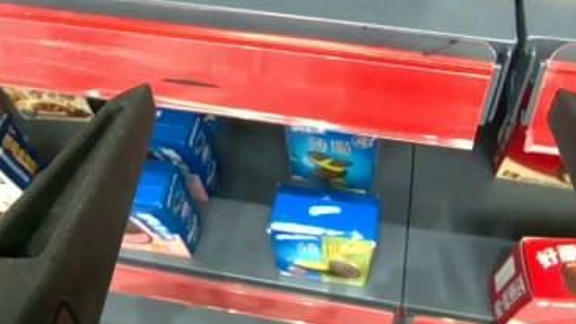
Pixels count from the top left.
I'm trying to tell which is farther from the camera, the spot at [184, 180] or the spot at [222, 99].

spot at [184, 180]

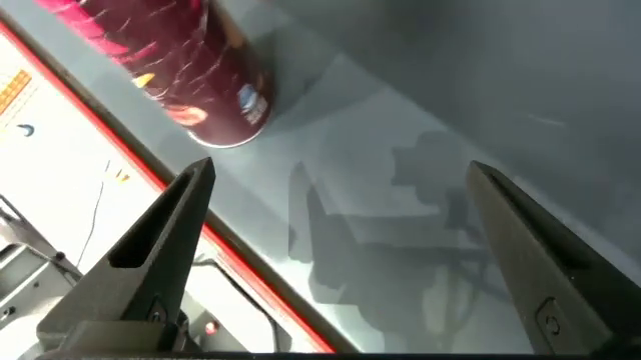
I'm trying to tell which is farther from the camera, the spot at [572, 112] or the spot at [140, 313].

spot at [572, 112]

